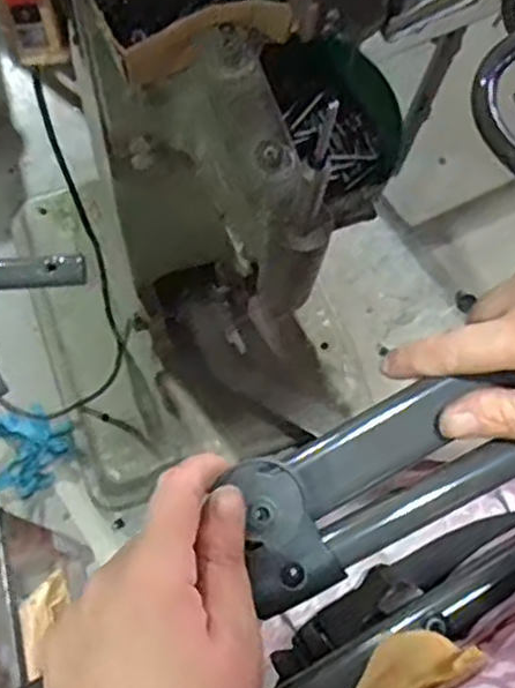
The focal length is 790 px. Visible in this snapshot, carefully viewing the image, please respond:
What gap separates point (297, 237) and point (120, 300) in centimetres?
77.5

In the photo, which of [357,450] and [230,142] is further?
[230,142]

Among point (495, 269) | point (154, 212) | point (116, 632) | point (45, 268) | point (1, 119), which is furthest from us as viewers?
point (1, 119)

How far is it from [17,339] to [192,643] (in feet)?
3.923

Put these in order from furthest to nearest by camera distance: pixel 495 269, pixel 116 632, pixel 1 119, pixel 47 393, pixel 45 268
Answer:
pixel 1 119 → pixel 495 269 → pixel 47 393 → pixel 45 268 → pixel 116 632

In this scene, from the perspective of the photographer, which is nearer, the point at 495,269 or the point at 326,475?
the point at 326,475

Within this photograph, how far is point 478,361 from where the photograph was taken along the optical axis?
319mm

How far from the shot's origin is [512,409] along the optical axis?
1.041 feet

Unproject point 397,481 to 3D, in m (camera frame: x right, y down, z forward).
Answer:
(0.058, 0.057, 0.330)

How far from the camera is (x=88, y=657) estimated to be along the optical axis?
0.275 metres

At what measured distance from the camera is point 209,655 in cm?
26.9

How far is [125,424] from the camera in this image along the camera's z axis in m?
1.255

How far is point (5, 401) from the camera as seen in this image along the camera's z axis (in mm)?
1348

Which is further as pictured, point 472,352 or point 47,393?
point 47,393

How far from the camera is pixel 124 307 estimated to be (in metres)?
1.189

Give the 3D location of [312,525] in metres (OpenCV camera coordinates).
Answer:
(0.022, 0.074, 0.322)

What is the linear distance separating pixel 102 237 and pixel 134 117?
0.523 m

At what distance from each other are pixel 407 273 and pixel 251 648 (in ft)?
4.199

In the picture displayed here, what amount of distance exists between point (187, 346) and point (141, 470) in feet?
0.677

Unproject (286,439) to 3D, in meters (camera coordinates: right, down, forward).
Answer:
(0.049, 0.158, 1.323)

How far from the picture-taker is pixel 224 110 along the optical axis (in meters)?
0.506

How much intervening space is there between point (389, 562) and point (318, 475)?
0.301 feet

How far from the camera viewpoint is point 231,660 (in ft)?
0.895
